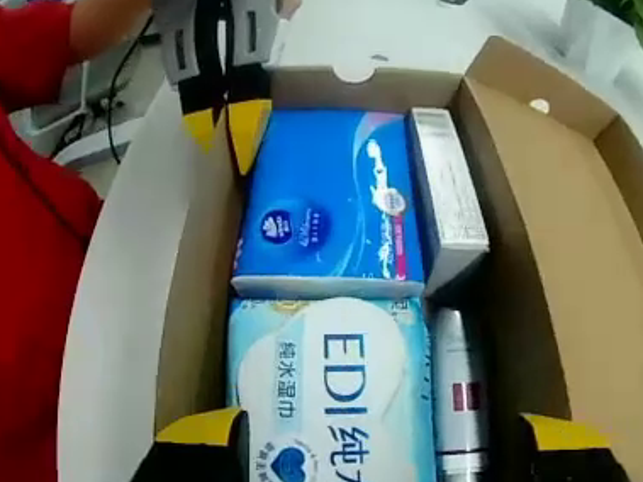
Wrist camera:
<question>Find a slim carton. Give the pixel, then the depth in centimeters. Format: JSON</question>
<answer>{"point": [447, 179], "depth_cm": 19.8}</answer>
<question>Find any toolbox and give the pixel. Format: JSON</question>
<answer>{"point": null}</answer>
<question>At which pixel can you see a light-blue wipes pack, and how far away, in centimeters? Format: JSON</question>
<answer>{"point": [338, 431], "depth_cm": 12.9}</answer>
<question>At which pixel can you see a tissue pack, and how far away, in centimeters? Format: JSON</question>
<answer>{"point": [331, 204], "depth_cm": 19.4}</answer>
